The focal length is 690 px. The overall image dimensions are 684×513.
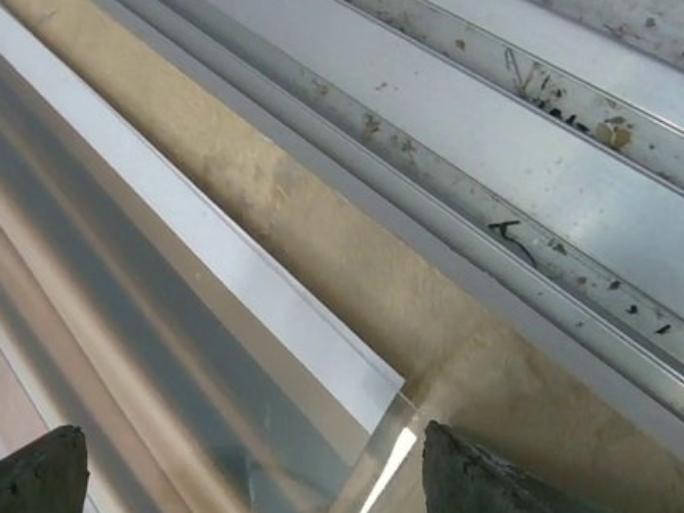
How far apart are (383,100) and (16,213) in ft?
0.558

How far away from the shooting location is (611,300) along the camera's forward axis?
0.492ft

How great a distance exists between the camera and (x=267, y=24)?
0.693 ft

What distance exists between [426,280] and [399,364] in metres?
0.021

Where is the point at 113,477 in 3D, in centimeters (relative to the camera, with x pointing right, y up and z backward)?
(-8.1, -7.8, -23.3)

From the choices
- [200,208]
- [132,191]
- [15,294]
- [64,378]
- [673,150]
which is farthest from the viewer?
[15,294]

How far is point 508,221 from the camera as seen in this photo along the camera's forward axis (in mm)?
165

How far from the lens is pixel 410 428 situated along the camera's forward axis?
15.6 cm

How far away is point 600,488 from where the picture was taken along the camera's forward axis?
0.131 m

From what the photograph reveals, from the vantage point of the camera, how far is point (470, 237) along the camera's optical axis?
0.171 metres

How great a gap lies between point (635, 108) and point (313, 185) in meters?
0.072

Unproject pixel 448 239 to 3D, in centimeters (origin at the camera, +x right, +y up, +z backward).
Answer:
(2.5, 0.4, -17.2)

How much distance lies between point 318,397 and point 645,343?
0.241 ft

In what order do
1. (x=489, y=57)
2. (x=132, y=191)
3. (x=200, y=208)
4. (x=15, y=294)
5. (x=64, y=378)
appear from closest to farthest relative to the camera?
(x=489, y=57), (x=200, y=208), (x=132, y=191), (x=64, y=378), (x=15, y=294)

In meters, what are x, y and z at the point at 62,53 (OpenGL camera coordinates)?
(-0.103, 0.075, -0.247)

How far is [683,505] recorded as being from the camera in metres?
0.122

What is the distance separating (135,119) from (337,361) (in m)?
0.110

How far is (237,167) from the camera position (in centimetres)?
19.1

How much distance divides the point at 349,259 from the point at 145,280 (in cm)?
8.2

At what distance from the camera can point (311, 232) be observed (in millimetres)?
175

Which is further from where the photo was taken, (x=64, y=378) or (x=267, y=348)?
(x=64, y=378)

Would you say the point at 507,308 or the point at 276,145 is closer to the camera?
the point at 507,308
